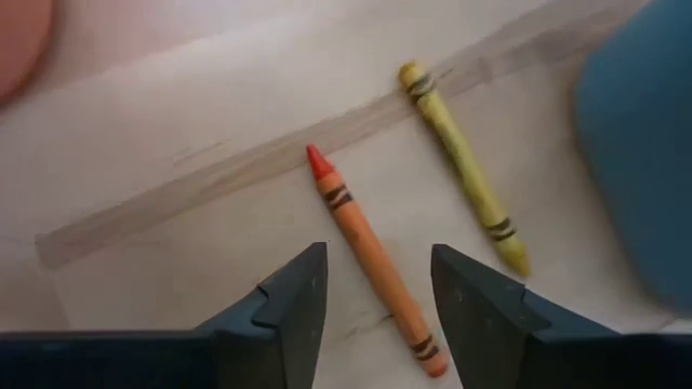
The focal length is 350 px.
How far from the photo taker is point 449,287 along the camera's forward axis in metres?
0.090

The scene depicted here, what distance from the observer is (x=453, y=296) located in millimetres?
87

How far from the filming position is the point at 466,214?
13.7cm

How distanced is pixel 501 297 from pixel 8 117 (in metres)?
0.157

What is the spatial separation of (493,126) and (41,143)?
0.537 feet

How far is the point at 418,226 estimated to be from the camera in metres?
0.133

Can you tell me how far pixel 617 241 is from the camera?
0.143 m

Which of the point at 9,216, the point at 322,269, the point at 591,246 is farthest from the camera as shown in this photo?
the point at 591,246

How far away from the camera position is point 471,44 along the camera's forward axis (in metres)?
0.144

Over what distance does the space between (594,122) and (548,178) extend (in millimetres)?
27

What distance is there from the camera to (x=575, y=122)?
5.75 inches

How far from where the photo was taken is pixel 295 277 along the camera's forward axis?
7.9 centimetres

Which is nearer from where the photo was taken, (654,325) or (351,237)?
(351,237)

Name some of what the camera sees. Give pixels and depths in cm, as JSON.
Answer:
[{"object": "orange crayon", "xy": [357, 229], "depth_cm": 12.5}, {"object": "yellow crayon", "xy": [463, 170], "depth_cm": 13.4}]

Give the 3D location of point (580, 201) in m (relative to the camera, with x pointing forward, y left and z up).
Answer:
(0.145, -0.096, -0.002)

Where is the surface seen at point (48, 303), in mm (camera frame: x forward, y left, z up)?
(112, 97, -34)

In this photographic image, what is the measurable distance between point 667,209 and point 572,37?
0.084 meters

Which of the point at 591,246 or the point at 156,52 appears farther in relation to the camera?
the point at 591,246
